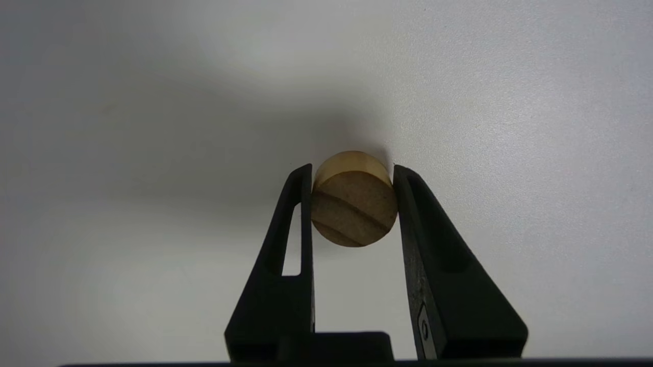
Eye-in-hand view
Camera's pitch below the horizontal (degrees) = 65
